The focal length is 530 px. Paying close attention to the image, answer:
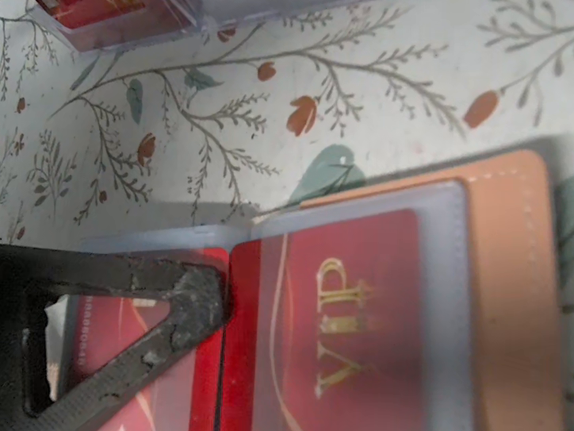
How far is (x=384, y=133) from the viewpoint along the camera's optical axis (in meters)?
0.14

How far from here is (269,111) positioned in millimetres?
169

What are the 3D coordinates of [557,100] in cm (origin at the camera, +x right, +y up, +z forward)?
(5.4, 2.1, 11.5)

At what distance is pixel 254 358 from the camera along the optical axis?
0.426ft

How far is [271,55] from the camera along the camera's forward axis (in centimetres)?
17.6

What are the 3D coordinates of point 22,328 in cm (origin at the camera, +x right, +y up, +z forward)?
(-7.7, -3.1, 14.7)

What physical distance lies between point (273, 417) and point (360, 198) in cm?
5.2

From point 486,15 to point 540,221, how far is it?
0.05 meters

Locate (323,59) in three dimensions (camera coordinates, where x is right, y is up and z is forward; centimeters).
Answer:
(1.0, 4.2, 16.1)

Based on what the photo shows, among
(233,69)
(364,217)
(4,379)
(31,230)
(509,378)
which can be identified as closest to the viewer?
(509,378)

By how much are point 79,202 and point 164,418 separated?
12.8 centimetres

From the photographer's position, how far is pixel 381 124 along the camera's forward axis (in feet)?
0.46

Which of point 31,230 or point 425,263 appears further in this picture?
point 31,230

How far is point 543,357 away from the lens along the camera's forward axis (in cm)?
9.6

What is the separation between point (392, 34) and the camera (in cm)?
14.7

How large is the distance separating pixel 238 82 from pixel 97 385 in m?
0.10

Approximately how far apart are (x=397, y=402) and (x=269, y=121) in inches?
3.65

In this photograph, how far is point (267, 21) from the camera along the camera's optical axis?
0.595ft

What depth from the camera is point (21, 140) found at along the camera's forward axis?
0.29m

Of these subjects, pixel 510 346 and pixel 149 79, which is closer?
pixel 510 346

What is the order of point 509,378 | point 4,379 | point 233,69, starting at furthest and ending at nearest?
1. point 233,69
2. point 4,379
3. point 509,378

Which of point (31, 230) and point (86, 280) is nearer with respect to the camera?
point (86, 280)

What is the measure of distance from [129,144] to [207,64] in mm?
48
